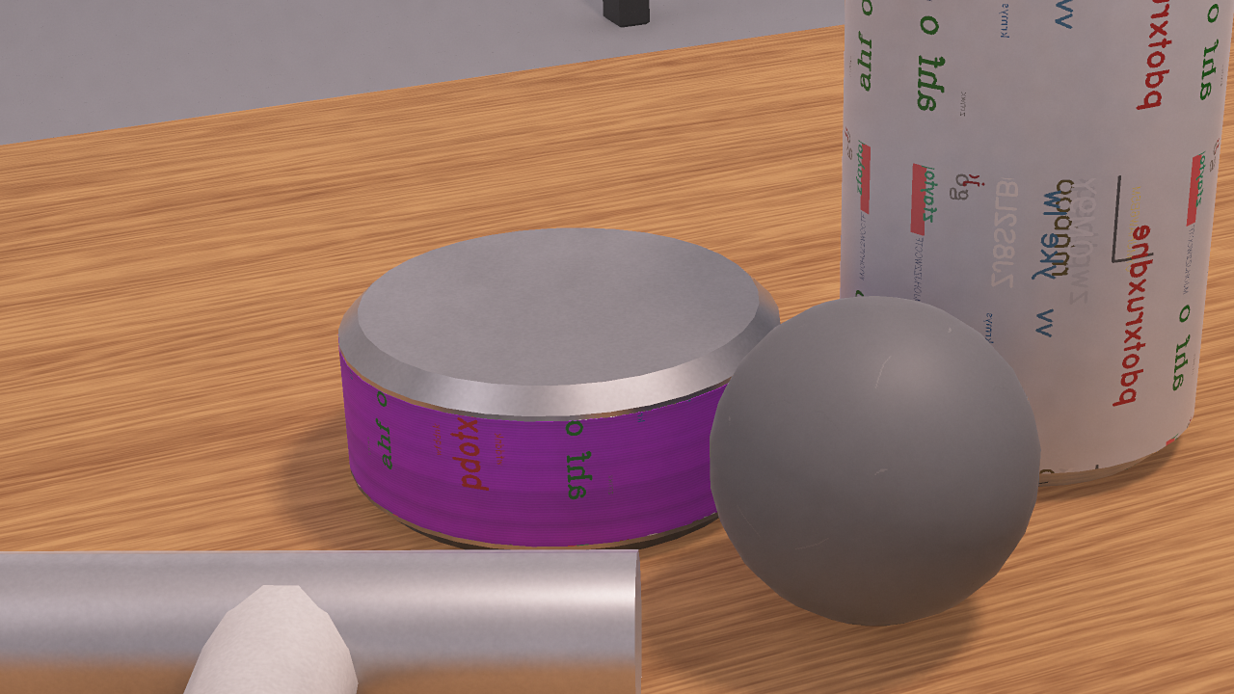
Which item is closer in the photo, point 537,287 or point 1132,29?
point 1132,29

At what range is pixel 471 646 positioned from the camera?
1.011 feet

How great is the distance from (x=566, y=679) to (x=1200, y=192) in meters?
0.15

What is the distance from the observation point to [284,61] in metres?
2.83

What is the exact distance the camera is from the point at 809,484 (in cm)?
31.7

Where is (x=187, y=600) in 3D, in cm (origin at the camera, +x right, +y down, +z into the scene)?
(-6.6, 3.9, 31.3)

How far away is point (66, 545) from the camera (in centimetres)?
37.9

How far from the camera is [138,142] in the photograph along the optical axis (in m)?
0.60

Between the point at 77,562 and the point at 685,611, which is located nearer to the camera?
the point at 77,562

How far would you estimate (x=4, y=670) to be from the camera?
313mm

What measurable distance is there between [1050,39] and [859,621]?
10.4 cm

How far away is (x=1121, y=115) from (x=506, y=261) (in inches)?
4.93

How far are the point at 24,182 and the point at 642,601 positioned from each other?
0.940 feet

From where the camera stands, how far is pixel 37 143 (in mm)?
598

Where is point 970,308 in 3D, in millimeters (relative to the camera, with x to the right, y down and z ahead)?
(65, -7, 370)

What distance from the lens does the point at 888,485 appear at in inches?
12.34

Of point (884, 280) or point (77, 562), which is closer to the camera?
point (77, 562)
